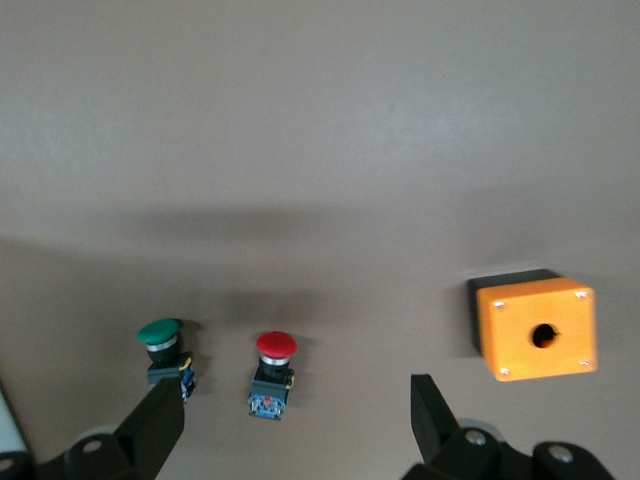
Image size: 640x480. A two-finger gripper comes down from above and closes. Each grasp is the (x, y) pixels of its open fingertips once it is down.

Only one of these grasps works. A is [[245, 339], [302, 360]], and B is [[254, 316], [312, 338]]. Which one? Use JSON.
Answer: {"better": "A", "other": "slips"}

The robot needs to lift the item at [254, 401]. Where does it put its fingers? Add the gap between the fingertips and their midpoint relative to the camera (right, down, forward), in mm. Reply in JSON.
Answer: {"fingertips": [[246, 365], [305, 376]], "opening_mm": 59, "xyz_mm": [-46, 129, 384]}

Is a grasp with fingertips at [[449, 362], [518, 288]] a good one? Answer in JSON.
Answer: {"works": false, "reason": "finger_hits_object"}

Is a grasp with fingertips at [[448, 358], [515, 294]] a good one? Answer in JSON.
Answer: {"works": false, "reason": "finger_hits_object"}

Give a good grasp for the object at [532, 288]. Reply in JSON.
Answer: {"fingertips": [[483, 277], [483, 372]]}

